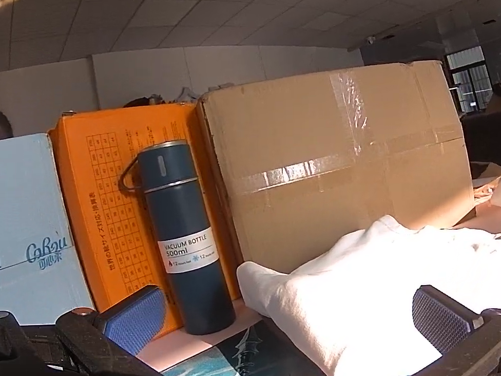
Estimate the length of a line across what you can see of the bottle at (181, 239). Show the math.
True span ~ 6.4 cm
Edges: (158, 246), (213, 231)
Span in the image = sqrt((213 - 158)**2 + (246 - 231)**2) = 57 px
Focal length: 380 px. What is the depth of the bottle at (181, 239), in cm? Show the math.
Distance = focal length * true span / span in the image = 380 * 6.4 / 57 = 42.7 cm
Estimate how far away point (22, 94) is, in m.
3.174
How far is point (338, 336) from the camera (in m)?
0.216
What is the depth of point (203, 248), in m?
0.410
